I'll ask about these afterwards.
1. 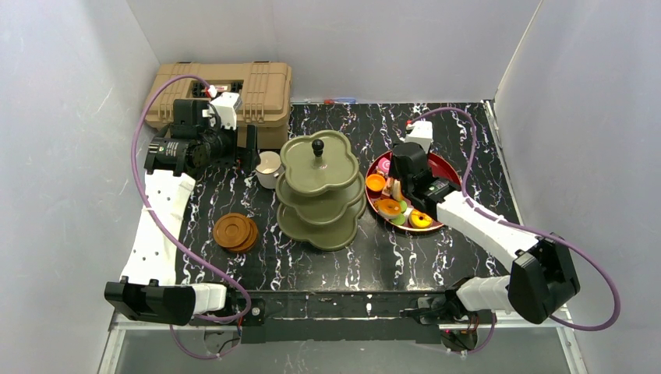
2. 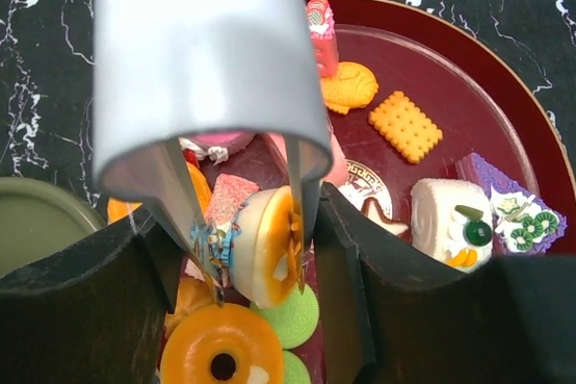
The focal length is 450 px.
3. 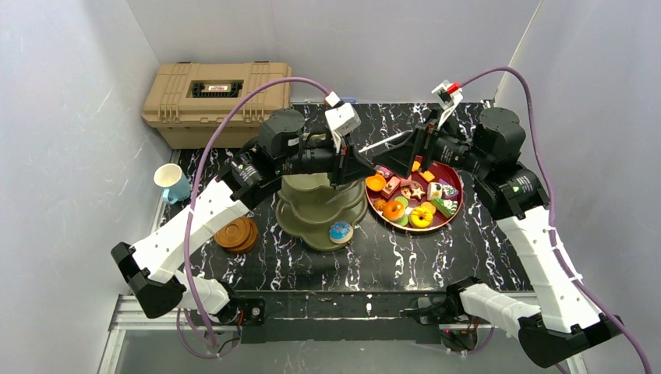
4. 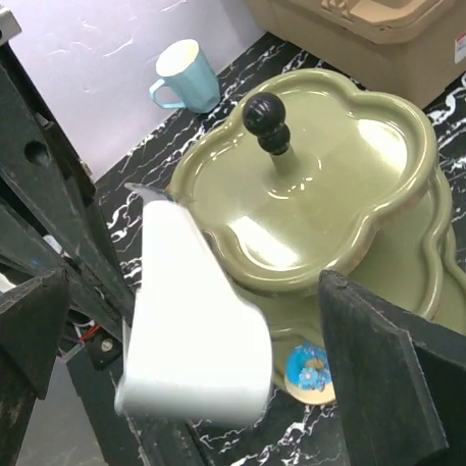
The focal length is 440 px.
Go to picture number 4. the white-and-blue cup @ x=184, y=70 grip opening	0.109m
